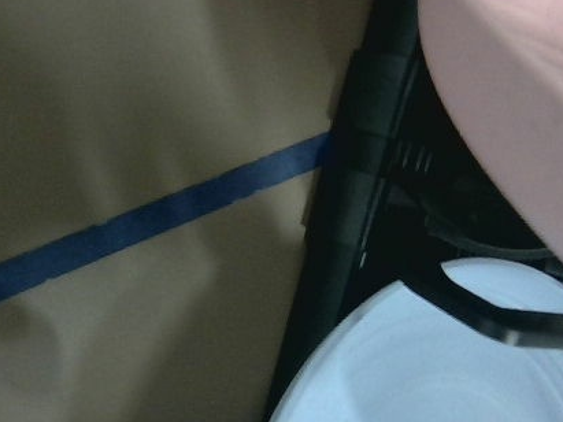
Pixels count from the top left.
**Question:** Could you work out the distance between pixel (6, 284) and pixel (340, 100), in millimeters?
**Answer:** ~108 millimeters.

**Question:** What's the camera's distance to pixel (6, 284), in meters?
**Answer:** ~0.162 meters.

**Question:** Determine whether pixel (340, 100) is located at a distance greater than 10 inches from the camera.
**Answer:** No.

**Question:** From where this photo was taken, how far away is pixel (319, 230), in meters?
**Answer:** ~0.195 meters.

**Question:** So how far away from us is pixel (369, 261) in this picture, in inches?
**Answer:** ~7.4 inches.

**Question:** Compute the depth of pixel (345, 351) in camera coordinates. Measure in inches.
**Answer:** ~7.3 inches.

